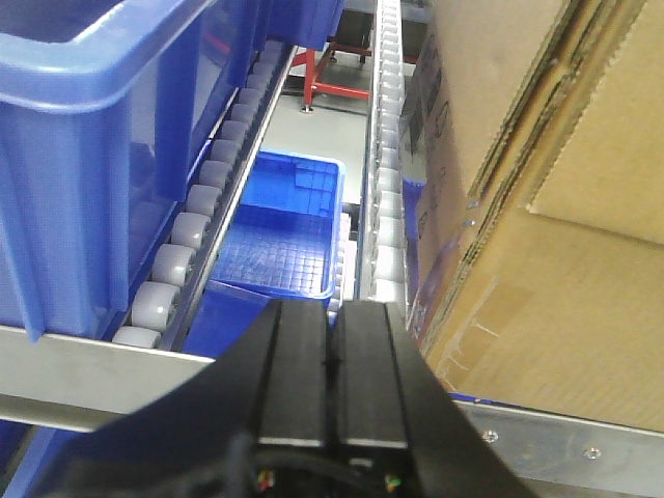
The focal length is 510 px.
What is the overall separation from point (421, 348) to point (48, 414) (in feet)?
0.80

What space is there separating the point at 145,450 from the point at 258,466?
0.02m

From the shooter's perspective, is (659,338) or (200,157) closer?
(659,338)

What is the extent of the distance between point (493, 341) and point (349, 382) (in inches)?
7.51

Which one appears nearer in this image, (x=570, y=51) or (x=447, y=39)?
(x=570, y=51)

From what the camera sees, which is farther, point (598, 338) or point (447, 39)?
point (447, 39)

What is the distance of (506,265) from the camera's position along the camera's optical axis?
0.727ft

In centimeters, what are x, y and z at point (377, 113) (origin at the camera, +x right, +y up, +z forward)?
(6.3, 12.4, 56.6)

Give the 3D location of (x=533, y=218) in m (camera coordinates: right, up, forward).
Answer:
(0.083, 0.003, 0.201)

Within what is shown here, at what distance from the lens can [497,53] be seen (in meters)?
0.24

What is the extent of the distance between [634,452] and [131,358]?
302 millimetres

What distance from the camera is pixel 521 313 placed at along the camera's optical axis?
24.0cm

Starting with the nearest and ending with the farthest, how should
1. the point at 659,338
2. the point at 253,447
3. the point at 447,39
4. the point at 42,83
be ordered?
the point at 253,447
the point at 42,83
the point at 659,338
the point at 447,39

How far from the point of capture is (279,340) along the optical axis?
0.10 m

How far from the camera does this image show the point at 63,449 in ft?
0.20

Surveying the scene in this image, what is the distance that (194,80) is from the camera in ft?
0.99

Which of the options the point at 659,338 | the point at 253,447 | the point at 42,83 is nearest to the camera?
the point at 253,447

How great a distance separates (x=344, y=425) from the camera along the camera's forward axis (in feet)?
0.25

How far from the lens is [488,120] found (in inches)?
9.23

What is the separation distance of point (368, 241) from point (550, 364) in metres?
0.17

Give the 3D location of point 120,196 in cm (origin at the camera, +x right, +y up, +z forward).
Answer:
(-9.1, 1.3, 23.4)

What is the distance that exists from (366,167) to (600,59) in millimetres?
337

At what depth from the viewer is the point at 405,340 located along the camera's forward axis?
0.325 feet
